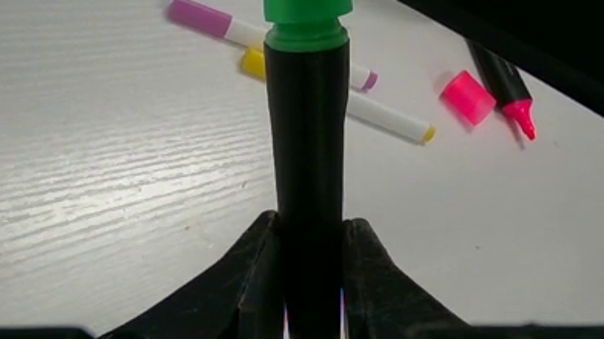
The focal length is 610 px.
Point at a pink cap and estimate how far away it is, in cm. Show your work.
Position in the image: (466, 94)
Edge pixels: (451, 81), (486, 116)
Size in pixels = sqrt((486 - 451)^2 + (116 - 81)^2) = 49 px
Real size: about 3.2 cm
Distance from the camera = focal length * real size / size in pixels = 610 * 3.2 / 49 = 39.8 cm
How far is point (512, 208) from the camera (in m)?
0.384
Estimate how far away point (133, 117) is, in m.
0.278
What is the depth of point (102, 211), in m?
0.254
